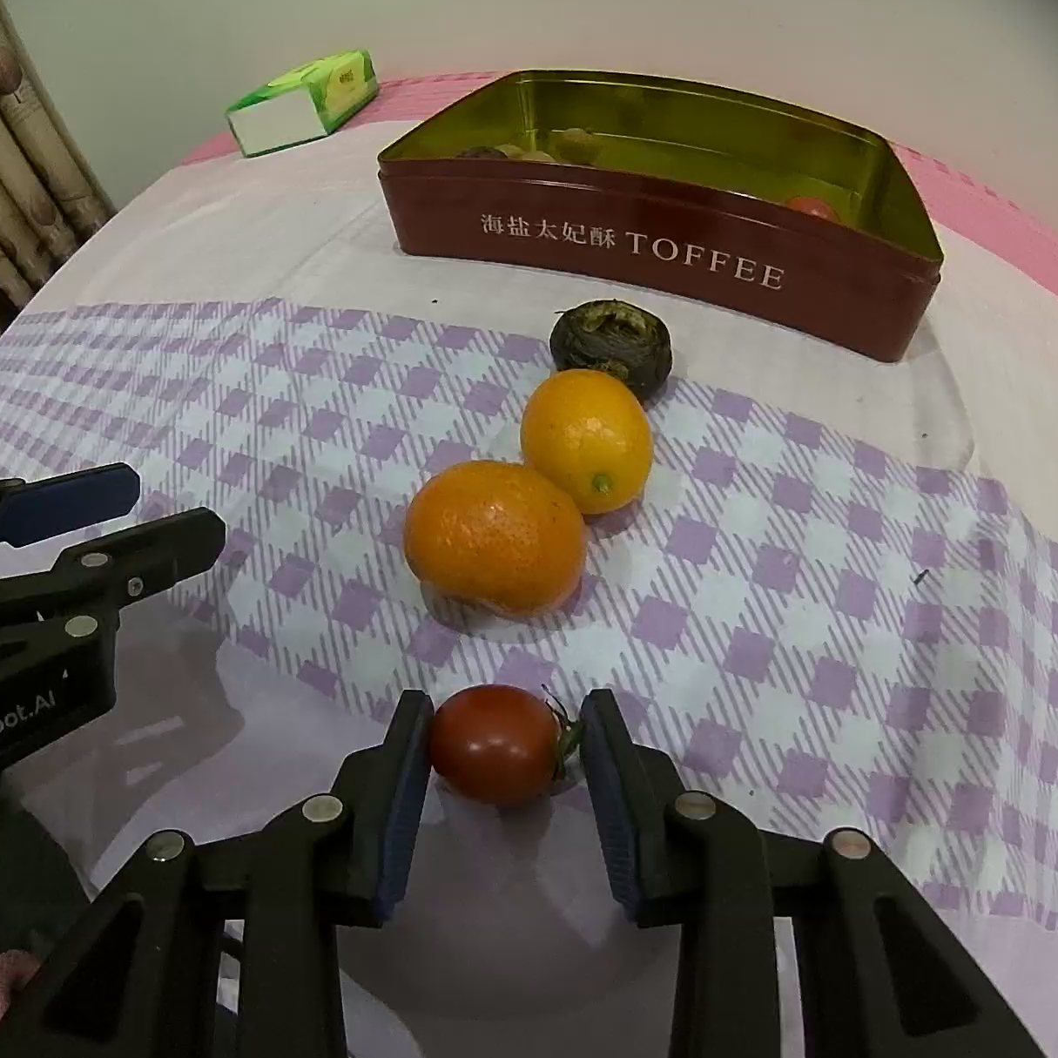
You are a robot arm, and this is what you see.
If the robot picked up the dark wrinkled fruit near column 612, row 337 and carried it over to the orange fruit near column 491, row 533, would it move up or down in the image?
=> down
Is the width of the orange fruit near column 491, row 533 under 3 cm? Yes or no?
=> no
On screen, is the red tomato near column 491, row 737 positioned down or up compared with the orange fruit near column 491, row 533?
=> down
